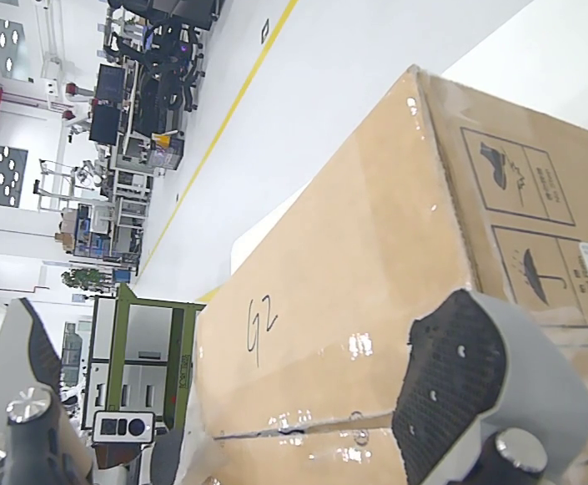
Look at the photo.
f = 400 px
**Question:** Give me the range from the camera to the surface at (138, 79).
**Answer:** around 359.4 cm

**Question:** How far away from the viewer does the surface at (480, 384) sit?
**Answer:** around 7.6 cm

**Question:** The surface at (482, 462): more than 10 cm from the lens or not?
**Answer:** no

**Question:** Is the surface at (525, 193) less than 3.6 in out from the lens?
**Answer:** no

